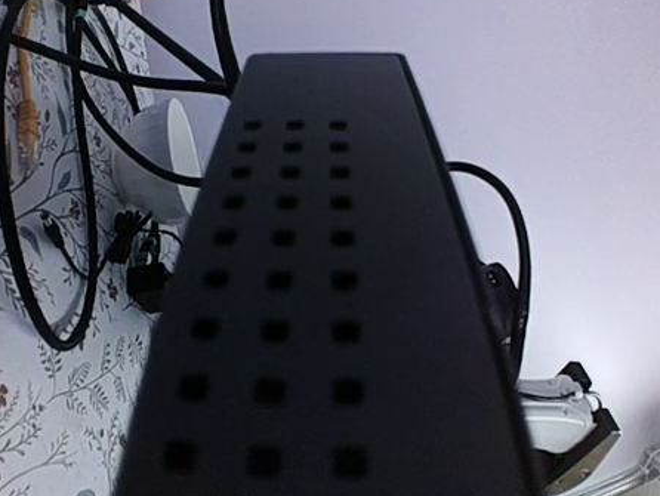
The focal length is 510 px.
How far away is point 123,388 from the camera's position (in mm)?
347

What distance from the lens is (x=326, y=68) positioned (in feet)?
0.241

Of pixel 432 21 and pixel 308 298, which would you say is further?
pixel 432 21

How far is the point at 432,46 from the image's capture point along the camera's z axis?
0.692m

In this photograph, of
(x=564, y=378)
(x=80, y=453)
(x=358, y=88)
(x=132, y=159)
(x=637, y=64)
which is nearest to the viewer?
(x=358, y=88)

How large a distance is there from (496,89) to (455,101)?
0.072 m

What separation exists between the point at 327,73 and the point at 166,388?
53 millimetres

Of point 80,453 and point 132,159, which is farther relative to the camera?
point 132,159

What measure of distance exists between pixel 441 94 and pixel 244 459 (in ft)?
2.393

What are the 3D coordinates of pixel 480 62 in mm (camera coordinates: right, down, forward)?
(228, -275, 700)

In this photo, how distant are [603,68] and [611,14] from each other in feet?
0.351

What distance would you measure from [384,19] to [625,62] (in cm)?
43.0

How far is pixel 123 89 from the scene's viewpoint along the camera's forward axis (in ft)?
1.495

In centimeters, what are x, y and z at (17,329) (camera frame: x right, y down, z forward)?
(-15.9, 4.4, 22.2)

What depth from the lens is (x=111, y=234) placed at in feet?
1.258

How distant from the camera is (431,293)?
0.043 meters

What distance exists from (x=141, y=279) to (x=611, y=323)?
744 millimetres

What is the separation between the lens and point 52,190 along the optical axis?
290 mm

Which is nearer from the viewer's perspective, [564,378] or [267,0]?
[564,378]

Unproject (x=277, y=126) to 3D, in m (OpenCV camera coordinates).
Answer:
(-0.007, -0.015, 0.062)

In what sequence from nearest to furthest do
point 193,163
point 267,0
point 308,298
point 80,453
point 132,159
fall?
point 308,298 → point 80,453 → point 132,159 → point 193,163 → point 267,0

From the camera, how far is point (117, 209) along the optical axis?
16.01 inches

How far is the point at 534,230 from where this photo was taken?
2.417ft
